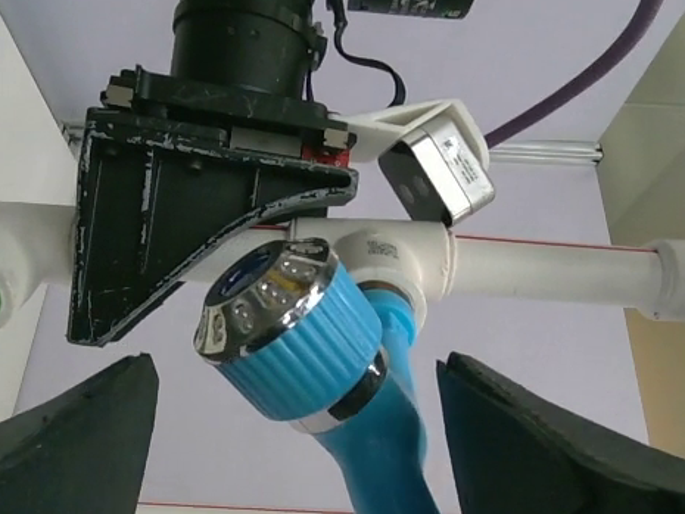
Question: Which is more close to camera, pixel (441,52) or the blue faucet @ (329,370)? Answer in a sentence.
Answer: In this photo, of pixel (441,52) and the blue faucet @ (329,370), the one closer to the camera is the blue faucet @ (329,370).

Question: Which is more close to camera, pixel (494,433) or pixel (430,338)? Answer in a sentence.
Answer: In this photo, of pixel (494,433) and pixel (430,338), the one closer to the camera is pixel (494,433).

Question: Which is more close to camera, pixel (609,513) or pixel (452,338)? Answer in a sentence.
Answer: In this photo, of pixel (609,513) and pixel (452,338), the one closer to the camera is pixel (609,513).

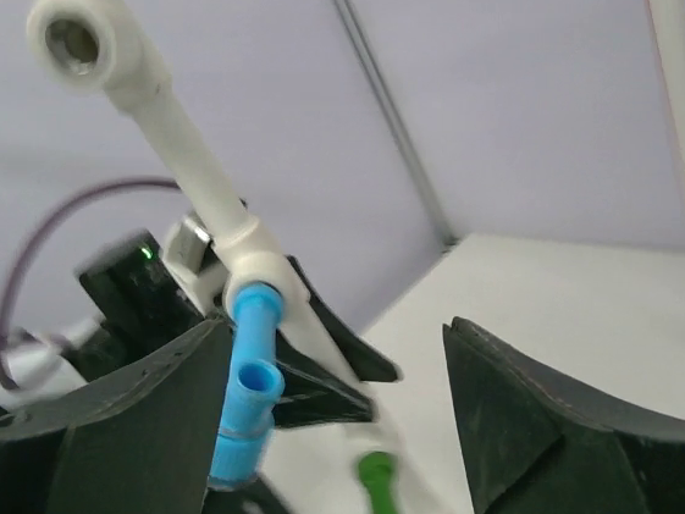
Question: Which is more close to camera, the green faucet @ (395,512) or the blue faucet @ (242,390)? Answer in a sentence.
Answer: In this photo, of the green faucet @ (395,512) and the blue faucet @ (242,390), the one closer to the camera is the blue faucet.

Question: Which is more close to camera, pixel (546,144) or pixel (412,292)? Answer in a sentence.
Answer: In this photo, of pixel (546,144) and pixel (412,292), the one closer to the camera is pixel (546,144).

Question: Which is more close to camera, pixel (627,418) or pixel (512,49)? Answer in a sentence.
Answer: In this photo, of pixel (627,418) and pixel (512,49), the one closer to the camera is pixel (627,418).

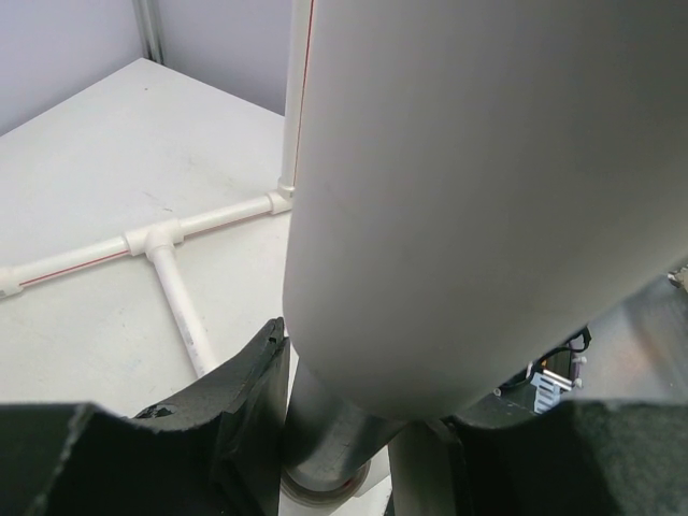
Question: Which is more close to camera, pixel (159,167) or the white pipe @ (473,194)? Answer in a sentence.
Answer: In this photo, of pixel (159,167) and the white pipe @ (473,194), the one closer to the camera is the white pipe @ (473,194).

Question: Which is more close to camera, pixel (374,373) or pixel (106,216)? Answer in a sentence.
Answer: In this photo, of pixel (374,373) and pixel (106,216), the one closer to the camera is pixel (374,373).

Question: Which is more close to camera, pixel (171,24) or pixel (522,231)? Answer in a sentence.
Answer: In this photo, of pixel (171,24) and pixel (522,231), the one closer to the camera is pixel (522,231).

